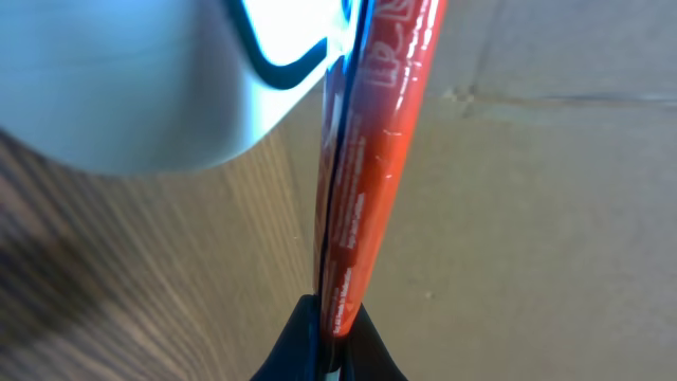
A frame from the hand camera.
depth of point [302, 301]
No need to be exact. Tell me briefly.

It's about 9 cm away.

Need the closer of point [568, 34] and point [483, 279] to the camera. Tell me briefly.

Point [568, 34] is nearer.

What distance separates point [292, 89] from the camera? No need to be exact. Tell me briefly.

That's 9 cm.

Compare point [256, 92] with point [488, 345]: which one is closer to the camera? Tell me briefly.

Point [256, 92] is closest.

